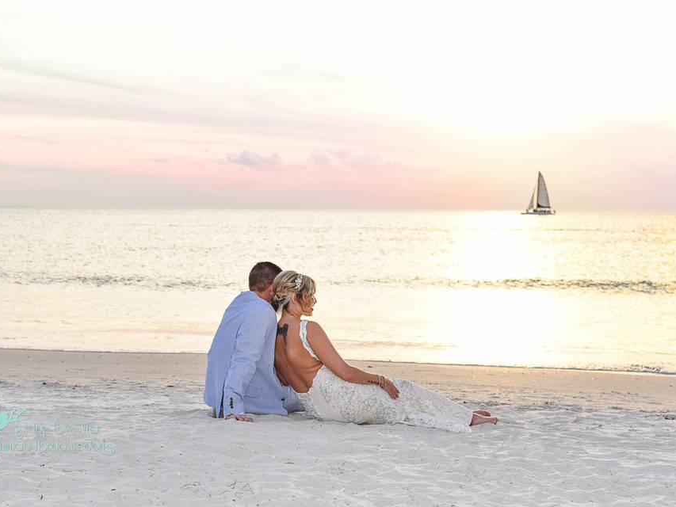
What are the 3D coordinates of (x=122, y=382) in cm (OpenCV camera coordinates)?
(-277, 166, 922)

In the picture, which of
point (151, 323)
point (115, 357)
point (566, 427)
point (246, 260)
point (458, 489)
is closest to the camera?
point (458, 489)

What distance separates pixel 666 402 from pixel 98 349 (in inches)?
363

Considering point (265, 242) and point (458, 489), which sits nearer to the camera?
point (458, 489)

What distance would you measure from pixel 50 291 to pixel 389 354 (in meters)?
15.4

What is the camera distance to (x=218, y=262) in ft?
138

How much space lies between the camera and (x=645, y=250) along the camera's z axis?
2370 inches

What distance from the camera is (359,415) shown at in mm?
6031

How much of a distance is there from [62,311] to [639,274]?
28.7 metres

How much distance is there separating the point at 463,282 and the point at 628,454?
1059 inches

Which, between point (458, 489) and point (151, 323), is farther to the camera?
point (151, 323)

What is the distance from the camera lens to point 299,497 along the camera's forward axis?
170 inches

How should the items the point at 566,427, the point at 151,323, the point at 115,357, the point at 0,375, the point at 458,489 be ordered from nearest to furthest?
the point at 458,489
the point at 566,427
the point at 0,375
the point at 115,357
the point at 151,323

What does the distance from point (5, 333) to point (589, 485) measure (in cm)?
1311

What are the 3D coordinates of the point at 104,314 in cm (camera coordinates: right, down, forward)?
(-600, 156, 1839)

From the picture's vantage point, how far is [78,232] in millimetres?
76953

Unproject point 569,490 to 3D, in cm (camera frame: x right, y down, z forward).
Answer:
(150, 154, 466)

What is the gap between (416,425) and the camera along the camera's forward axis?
605 centimetres

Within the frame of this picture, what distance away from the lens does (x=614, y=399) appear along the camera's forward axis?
8787 millimetres

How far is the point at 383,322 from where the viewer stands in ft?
58.8

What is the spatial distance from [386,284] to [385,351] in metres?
16.6

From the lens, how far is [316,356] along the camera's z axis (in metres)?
5.91

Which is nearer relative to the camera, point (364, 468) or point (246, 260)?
point (364, 468)
